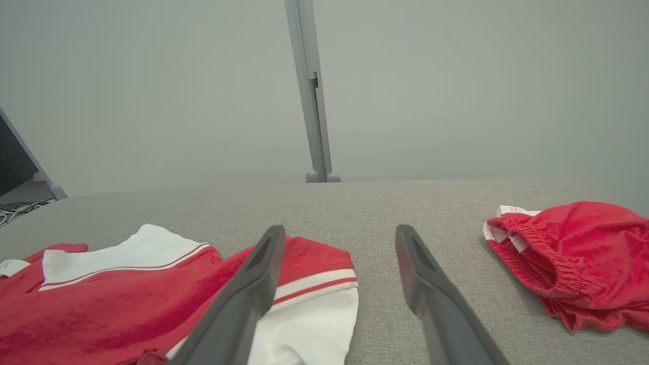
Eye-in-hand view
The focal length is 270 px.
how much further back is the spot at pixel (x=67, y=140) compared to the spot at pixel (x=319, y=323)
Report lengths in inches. 27.5 in
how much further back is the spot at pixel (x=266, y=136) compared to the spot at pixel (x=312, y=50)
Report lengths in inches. 5.4 in
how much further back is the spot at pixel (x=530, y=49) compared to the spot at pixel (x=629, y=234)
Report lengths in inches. 13.7 in
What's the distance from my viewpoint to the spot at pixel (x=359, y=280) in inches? 10.1 in
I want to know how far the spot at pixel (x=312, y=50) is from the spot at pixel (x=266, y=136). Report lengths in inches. 10.2 in
